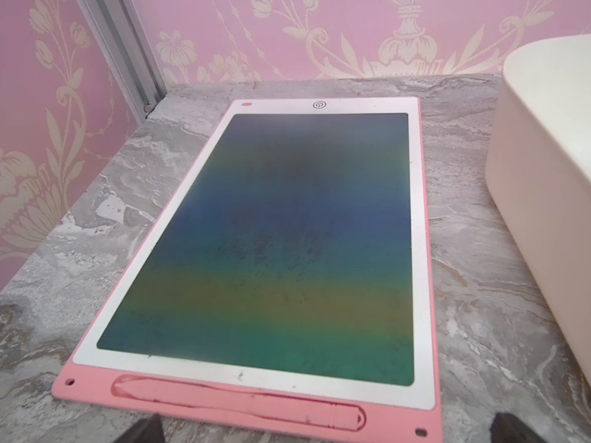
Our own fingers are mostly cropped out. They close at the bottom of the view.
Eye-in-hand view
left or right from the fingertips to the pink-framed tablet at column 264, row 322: Left
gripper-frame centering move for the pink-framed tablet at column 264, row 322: Left: 3.3 cm and down: 3.3 cm
